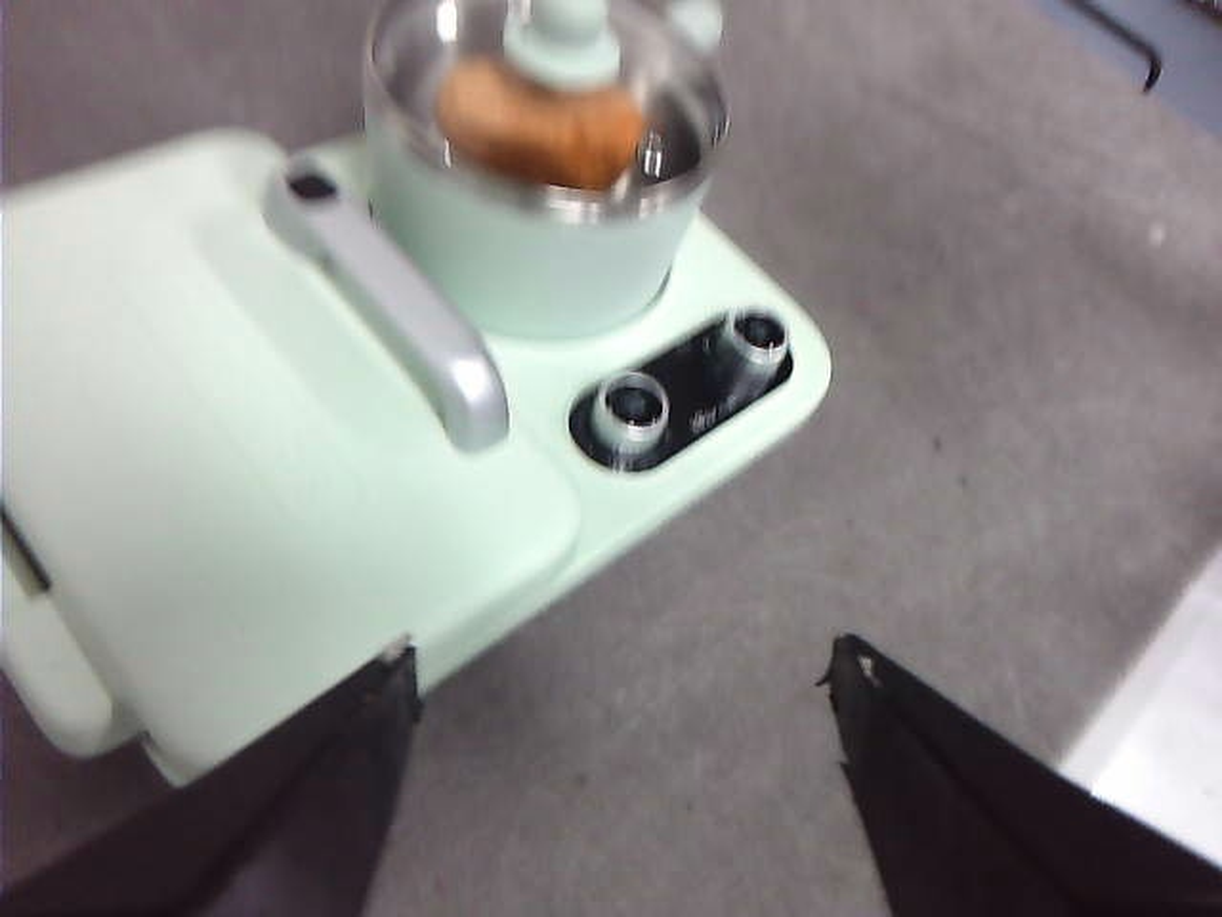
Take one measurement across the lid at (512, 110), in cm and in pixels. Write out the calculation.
Physical size ≈ 15.2 cm
Endpoints: (367, 110), (726, 110)
Size in the image = 726 - 367 = 359 px
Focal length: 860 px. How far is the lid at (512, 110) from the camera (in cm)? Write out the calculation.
Depth = focal length · physical size / size in the image = 860 · 15.2 / 359 = 36.4 cm
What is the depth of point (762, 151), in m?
0.623
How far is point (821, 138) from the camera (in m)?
0.647
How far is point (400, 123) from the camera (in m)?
0.339
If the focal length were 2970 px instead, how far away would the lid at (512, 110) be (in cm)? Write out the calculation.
Depth = focal length · physical size / size in the image = 2970 · 15.2 / 359 = 125.7 cm
